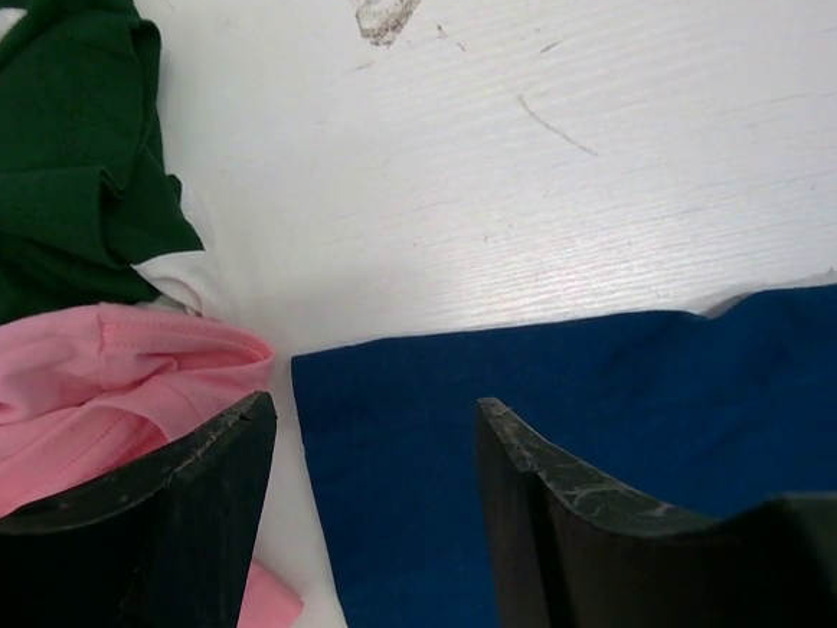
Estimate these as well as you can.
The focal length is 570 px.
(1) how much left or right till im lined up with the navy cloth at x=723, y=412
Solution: 13.9 centimetres to the right, more or less.
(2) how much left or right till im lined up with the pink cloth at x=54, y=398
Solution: 10.9 centimetres to the left, more or less.
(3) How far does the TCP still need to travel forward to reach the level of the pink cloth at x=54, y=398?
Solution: Estimated 2.4 centimetres.
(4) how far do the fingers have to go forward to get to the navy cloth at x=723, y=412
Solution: About 4.1 centimetres.
